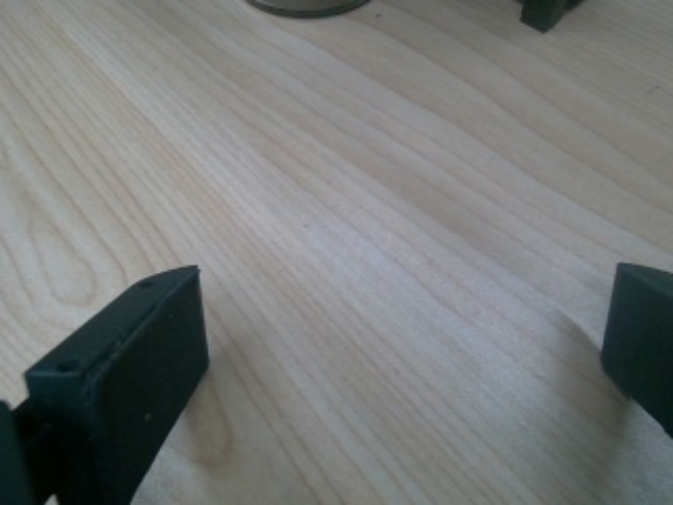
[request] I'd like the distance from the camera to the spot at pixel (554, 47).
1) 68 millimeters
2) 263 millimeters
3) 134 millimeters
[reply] 3) 134 millimeters
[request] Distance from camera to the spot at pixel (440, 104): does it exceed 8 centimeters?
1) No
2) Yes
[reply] 2) Yes
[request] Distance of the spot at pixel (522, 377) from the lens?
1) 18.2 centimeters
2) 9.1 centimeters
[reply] 2) 9.1 centimeters
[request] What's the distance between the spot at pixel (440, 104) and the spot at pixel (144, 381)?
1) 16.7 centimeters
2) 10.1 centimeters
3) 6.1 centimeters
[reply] 2) 10.1 centimeters
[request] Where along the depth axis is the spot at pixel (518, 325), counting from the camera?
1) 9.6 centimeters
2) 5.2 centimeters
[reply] 1) 9.6 centimeters
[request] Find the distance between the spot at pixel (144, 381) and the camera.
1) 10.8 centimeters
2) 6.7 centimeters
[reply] 2) 6.7 centimeters
